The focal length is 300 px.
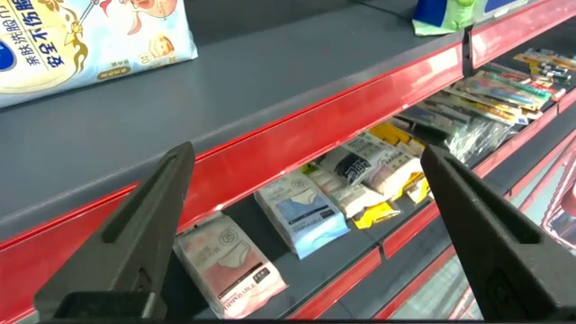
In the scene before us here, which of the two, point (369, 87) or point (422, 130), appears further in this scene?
point (422, 130)

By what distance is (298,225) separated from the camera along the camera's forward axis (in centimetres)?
56.6

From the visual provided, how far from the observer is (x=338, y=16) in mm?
357

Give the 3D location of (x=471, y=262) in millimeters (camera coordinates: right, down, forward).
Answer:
(60, 31, 96)

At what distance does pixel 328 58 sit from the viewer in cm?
26.6

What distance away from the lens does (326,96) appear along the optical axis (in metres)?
0.23

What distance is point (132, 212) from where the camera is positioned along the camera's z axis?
93 millimetres

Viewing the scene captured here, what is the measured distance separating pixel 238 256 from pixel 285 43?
14.83 inches

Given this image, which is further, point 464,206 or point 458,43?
point 458,43

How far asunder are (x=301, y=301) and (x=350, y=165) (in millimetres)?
289

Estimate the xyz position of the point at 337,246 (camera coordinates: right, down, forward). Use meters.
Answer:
(0.101, 0.157, 0.584)

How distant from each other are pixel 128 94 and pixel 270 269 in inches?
14.91

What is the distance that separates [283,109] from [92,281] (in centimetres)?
16.7

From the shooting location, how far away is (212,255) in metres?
0.54

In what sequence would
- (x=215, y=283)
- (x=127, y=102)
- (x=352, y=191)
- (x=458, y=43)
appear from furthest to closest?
(x=352, y=191) → (x=215, y=283) → (x=458, y=43) → (x=127, y=102)

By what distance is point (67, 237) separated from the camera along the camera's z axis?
16.9 cm

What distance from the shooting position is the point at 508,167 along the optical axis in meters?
0.96

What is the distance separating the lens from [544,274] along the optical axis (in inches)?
2.79

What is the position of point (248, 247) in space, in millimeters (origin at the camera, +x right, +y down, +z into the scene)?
(-69, 148, 540)

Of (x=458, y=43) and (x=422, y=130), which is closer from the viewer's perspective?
(x=458, y=43)

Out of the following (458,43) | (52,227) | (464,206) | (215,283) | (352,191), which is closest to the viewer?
(464,206)

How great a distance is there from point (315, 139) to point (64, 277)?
0.18 metres

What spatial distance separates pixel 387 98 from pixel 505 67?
1.10 m
